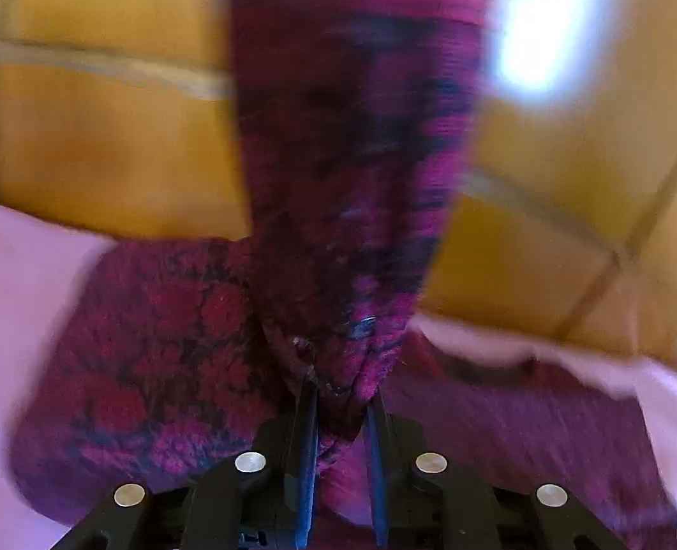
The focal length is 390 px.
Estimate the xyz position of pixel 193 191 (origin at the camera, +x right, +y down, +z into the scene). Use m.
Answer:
(-0.139, -0.081, 0.357)

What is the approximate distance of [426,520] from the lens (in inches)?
2.46

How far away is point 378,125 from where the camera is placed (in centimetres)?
6.9

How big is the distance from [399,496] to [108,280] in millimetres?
232

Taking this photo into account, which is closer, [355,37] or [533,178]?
[355,37]

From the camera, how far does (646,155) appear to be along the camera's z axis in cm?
37.8

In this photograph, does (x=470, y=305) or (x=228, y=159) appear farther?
(x=470, y=305)

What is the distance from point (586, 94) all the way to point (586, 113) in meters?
0.02

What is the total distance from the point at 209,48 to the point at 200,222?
170 millimetres

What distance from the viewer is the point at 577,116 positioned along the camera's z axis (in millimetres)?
347

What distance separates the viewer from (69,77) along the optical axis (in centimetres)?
26.9

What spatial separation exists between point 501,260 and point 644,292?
34.7 cm

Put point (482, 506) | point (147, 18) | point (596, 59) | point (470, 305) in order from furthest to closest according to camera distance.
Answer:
point (470, 305)
point (596, 59)
point (147, 18)
point (482, 506)

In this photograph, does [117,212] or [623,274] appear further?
[623,274]

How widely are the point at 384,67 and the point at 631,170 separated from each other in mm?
497

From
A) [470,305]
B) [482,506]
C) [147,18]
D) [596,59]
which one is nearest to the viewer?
[482,506]

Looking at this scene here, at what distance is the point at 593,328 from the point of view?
22.45 inches

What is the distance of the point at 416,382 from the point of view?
0.30m

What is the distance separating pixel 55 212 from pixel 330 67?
0.41 meters

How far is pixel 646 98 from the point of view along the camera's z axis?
0.33 m

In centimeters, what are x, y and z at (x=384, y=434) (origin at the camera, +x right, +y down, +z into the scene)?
(1.0, 3.6, 8.5)

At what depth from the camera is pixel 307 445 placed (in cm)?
8.3

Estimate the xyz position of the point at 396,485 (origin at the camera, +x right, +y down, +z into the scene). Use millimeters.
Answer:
(12, 42, 70)
